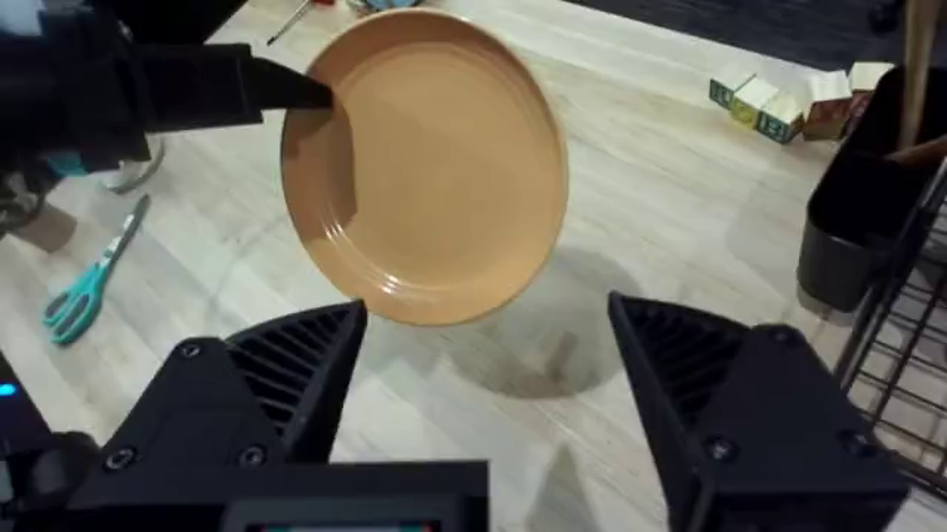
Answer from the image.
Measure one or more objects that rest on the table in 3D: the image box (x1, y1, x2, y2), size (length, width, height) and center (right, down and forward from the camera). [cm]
1. small toy block: [756, 92, 803, 143], [3.3, 3.3, 3.1], [29.1, -13.6, 50.3] cm
2. small toy block: [731, 77, 778, 129], [3.5, 3.0, 3.0], [27.2, -15.6, 52.0] cm
3. small toy block: [709, 66, 755, 111], [3.3, 2.7, 3.0], [25.6, -17.8, 53.7] cm

